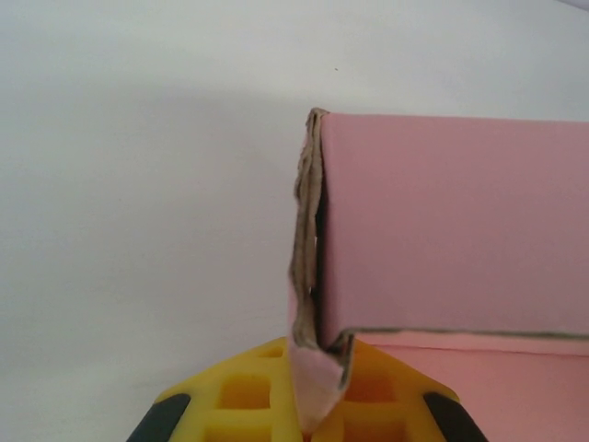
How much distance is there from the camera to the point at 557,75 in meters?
0.450

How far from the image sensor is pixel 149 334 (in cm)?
18.0

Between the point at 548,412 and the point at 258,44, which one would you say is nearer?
the point at 548,412

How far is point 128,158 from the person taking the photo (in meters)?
0.212

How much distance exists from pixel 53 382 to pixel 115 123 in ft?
0.469

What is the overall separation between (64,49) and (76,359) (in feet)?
0.612

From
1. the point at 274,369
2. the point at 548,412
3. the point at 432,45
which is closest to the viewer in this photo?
the point at 274,369

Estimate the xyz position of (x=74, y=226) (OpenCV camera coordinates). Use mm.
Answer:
(-114, 3, 187)

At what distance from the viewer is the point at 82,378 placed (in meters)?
0.164

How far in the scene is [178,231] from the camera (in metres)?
0.206

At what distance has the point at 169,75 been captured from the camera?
245mm

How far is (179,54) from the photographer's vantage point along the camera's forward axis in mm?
254

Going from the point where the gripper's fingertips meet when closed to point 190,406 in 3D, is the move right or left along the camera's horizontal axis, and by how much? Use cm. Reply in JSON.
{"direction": "left", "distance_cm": 1.9}

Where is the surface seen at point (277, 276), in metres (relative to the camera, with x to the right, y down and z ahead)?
(-0.009, 0.033, 0.216)

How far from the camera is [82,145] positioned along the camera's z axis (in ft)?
0.672

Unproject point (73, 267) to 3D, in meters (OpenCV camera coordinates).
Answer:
(-0.110, 0.023, 0.180)

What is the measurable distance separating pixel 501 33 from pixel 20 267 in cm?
53.6

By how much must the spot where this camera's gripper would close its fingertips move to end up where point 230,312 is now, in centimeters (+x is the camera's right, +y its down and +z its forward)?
(-3.6, 1.6, 10.5)

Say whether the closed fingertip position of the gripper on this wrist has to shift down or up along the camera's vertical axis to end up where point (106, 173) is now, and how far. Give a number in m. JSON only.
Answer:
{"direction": "up", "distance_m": 0.061}

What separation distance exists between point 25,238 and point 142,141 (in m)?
0.082

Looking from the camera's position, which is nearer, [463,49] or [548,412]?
[548,412]

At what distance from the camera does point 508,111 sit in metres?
0.377

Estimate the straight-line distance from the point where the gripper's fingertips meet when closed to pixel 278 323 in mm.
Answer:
115

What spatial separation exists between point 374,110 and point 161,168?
182 millimetres

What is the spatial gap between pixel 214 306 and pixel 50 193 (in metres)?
0.105

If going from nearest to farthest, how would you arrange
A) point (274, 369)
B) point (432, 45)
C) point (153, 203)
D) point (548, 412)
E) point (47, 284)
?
point (274, 369), point (548, 412), point (47, 284), point (153, 203), point (432, 45)
